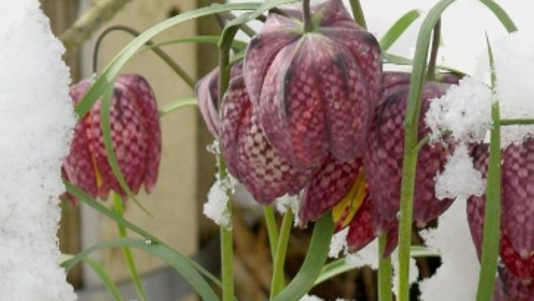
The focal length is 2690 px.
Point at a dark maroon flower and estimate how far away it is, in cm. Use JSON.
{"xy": [393, 157], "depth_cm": 64.3}
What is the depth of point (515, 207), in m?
0.647
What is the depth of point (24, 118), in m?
0.679
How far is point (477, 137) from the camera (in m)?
0.645
